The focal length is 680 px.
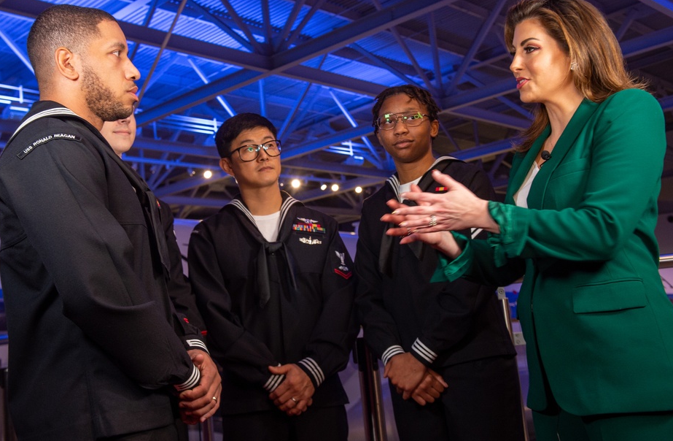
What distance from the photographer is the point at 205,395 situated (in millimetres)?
1915

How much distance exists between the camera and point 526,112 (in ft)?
39.5

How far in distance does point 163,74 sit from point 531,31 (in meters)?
9.41

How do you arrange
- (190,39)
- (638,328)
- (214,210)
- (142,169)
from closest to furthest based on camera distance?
(638,328) < (190,39) < (142,169) < (214,210)

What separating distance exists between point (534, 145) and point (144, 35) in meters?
6.16

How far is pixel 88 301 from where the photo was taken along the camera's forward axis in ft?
5.26

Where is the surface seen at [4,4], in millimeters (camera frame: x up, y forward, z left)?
(1989, 6246, 3063)

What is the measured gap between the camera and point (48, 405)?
65.3 inches

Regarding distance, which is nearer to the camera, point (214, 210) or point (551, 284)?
point (551, 284)

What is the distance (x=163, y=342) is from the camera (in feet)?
5.66

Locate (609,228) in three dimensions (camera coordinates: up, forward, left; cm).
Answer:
(-2, 152, -61)

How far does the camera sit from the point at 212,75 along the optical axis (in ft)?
34.4

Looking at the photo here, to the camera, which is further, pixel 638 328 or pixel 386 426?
pixel 386 426

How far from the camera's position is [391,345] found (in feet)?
8.88

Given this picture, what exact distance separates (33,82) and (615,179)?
10.4 m

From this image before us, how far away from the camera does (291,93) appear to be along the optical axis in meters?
12.0

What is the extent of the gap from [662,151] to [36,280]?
1.58 metres

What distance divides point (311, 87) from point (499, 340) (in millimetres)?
9847

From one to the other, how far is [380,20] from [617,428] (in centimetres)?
658

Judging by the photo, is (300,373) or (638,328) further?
(300,373)

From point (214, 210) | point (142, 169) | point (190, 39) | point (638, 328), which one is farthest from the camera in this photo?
point (214, 210)

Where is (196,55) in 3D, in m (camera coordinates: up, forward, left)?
(1.90, 7.84, 1.62)

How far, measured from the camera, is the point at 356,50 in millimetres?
9828
